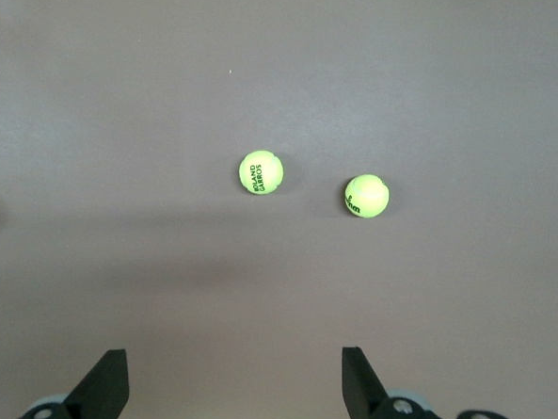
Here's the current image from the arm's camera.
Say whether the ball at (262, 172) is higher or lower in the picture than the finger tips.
Higher.
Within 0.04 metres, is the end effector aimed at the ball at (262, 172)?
No.
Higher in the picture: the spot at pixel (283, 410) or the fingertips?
The fingertips.
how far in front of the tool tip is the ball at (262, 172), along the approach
39.8 centimetres forward.
